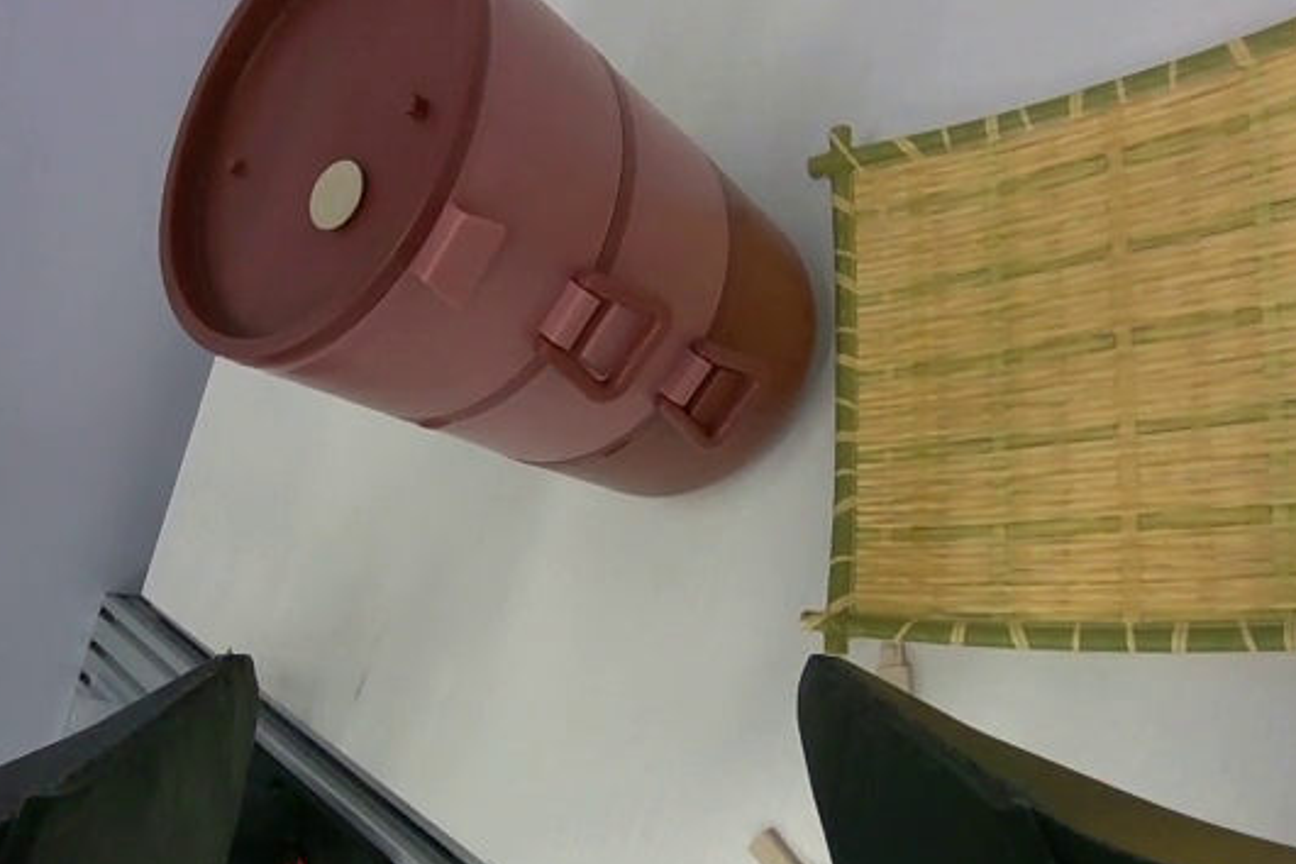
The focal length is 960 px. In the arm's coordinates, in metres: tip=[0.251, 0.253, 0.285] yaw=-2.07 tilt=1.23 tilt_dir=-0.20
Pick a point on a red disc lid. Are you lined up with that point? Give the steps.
Red disc lid: pixel (340, 91)
Spot straight below the gripper: (1006, 743)
Gap right in the picture ≈ -0.106 m
Gap up in the picture ≈ 0.193 m
Picture right, in the arm's axes = (cos(yaw), sin(yaw)) = (cos(-2.07), sin(-2.07)) = (-0.479, -0.878)
Picture up, in the arm's axes = (-sin(yaw), cos(yaw)) = (0.878, -0.479)
Move = gap right × picture right + gap up × picture up = -0.106 × (-0.479, -0.878) + 0.193 × (0.878, -0.479) = (0.220, 0.001) m
New position = tip + move = (0.251, 0.253) + (0.220, 0.001) = (0.471, 0.254) m
Distance to move = √(0.220² + 0.001²) = 0.220 m
Lined up (within 0.02 m)? 0.220 ≥ 0.02, so no
